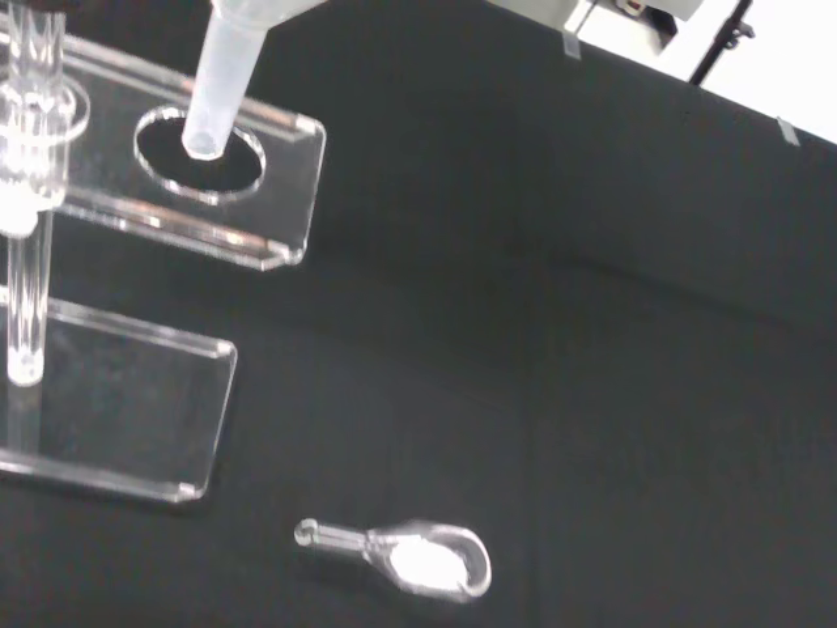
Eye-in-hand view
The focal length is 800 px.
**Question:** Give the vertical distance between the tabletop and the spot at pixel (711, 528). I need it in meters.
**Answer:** 0.000 m

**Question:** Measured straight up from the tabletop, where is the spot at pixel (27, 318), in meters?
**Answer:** 0.051 m

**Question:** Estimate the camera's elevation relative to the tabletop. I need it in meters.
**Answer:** 0.395 m

